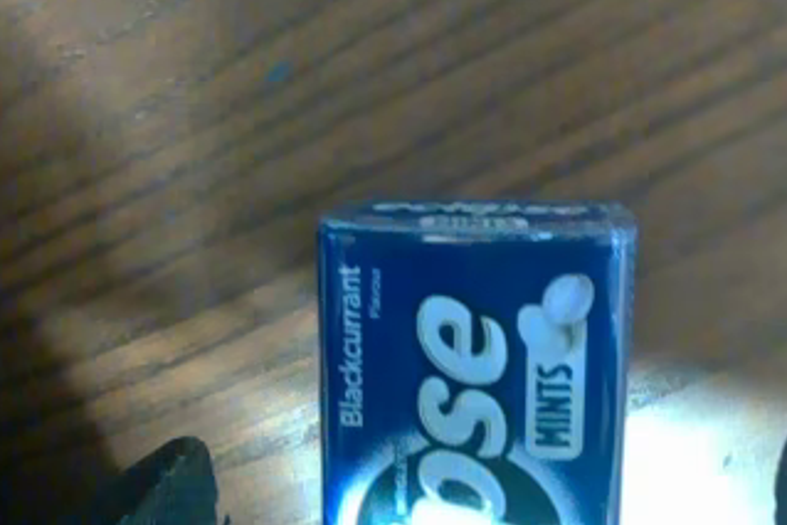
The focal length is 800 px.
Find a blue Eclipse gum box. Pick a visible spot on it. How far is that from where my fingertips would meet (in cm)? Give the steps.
Where the fingertips would meet: pixel (482, 499), depth: about 9.5 cm
Blue Eclipse gum box: pixel (477, 287), depth: about 9.5 cm
Forward = object depth - fingertip depth = 9.5 - 9.5 = 0.0 cm
Right of the fingertips: about -0.1 cm
Down from the fingertips: about -2.5 cm
Straight-line distance = sqrt(forward^2 + right^2 + down^2) = sqrt(0.0^2 + (-0.1)^2 + (-2.5)^2) = 2.5 cm
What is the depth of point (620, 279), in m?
0.096
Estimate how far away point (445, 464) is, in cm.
9.9
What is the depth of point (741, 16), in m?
0.111
